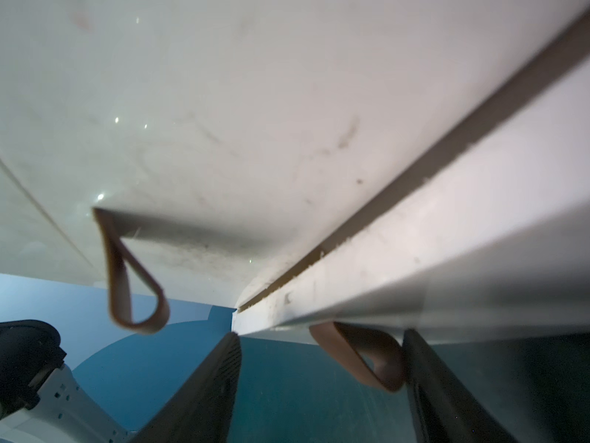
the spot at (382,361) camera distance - 9.0 cm
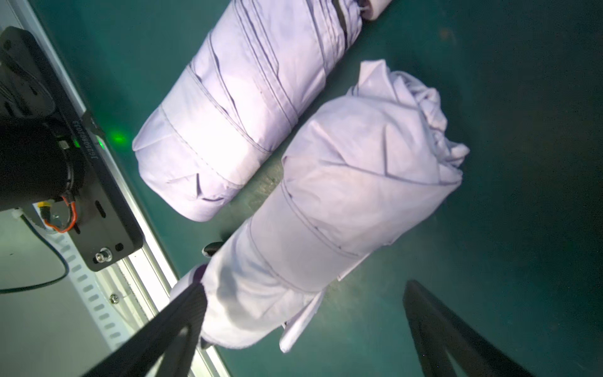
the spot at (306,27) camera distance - 9.8 cm
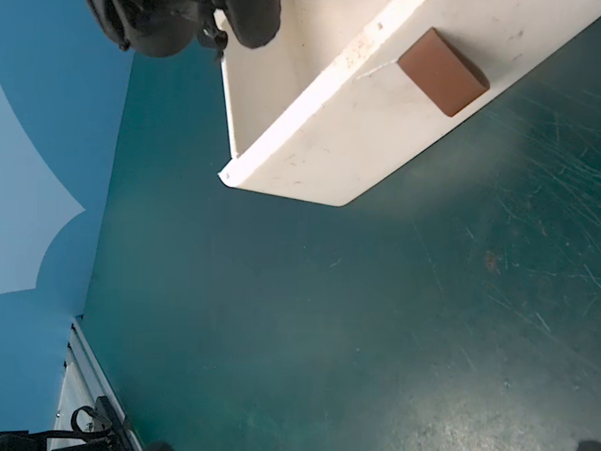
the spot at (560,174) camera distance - 18.3 cm
